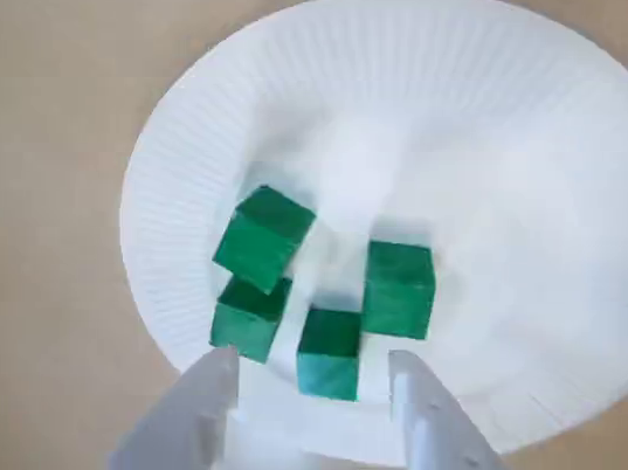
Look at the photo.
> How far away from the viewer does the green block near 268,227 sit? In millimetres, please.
119 mm
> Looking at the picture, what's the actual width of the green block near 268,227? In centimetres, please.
2.1 cm
